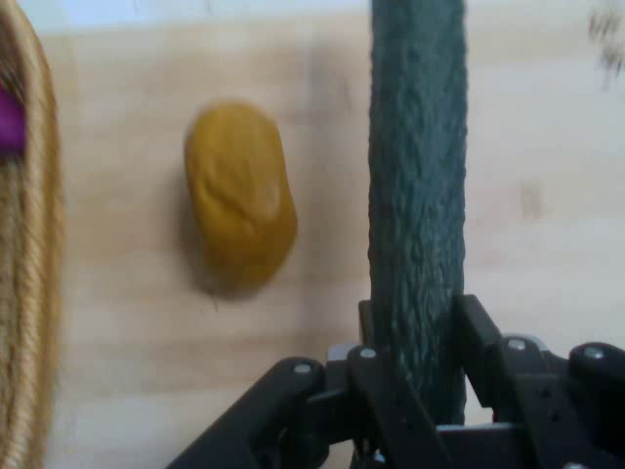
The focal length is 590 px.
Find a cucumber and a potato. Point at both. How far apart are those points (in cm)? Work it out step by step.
Cucumber: at (418, 195), depth ≈ 17.1 cm
Potato: at (239, 195), depth ≈ 27.7 cm
Difference across the image ≈ 6.5 cm
Depth difference = 27.7 − 17.1 = 10.6 cm
Distance = √(difference across the image² + depth difference²) = √(6.5² + 10.6²) = 12.4 cm
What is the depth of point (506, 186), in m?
0.33
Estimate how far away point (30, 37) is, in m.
0.27
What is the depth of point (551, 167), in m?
0.33
